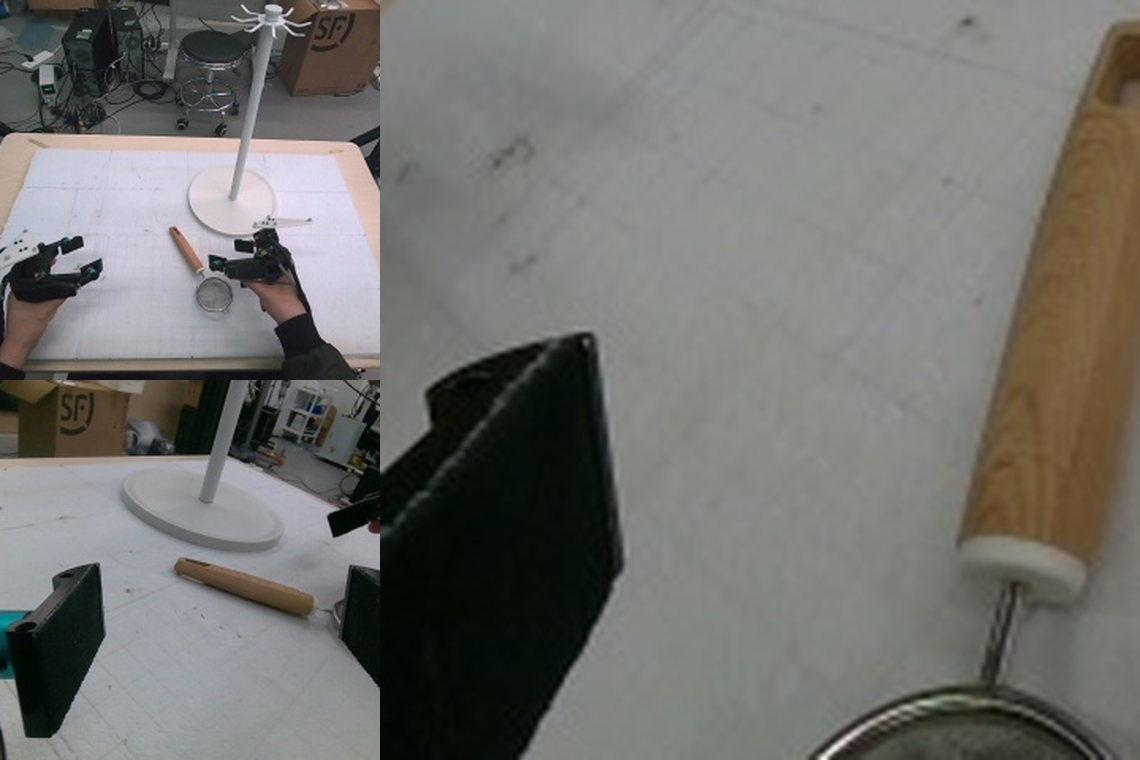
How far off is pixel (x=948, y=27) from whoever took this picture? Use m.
about 0.263 m
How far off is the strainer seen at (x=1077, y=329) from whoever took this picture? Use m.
about 0.172 m
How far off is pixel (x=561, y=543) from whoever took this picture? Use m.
about 0.089 m
